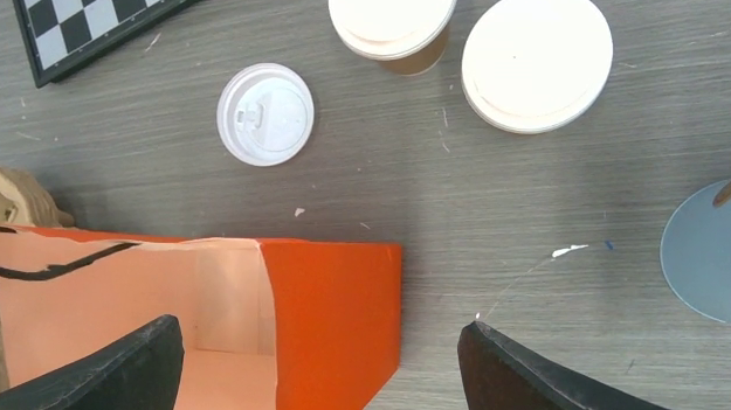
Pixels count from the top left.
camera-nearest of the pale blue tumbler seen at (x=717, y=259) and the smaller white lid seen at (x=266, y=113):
pale blue tumbler
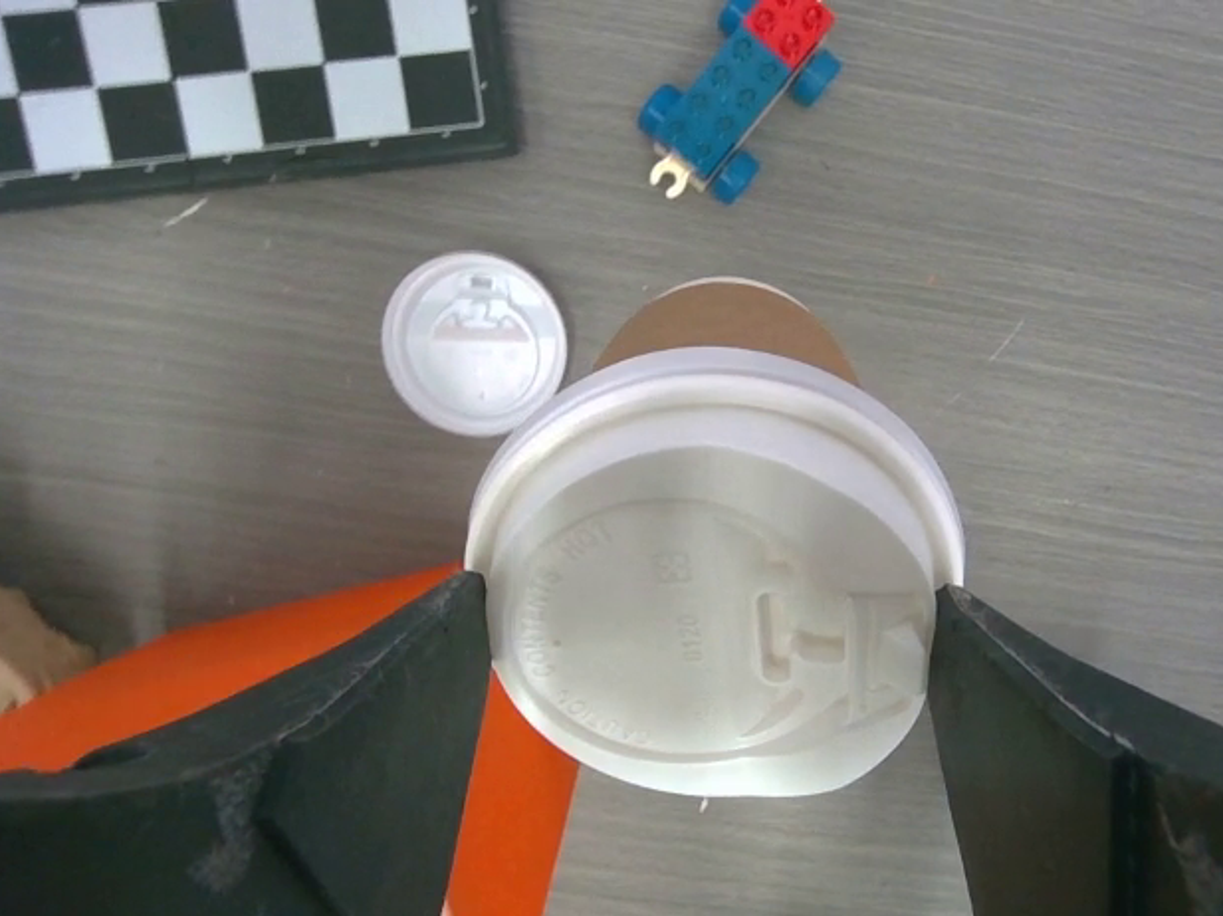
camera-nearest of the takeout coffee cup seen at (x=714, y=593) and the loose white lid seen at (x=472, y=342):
takeout coffee cup
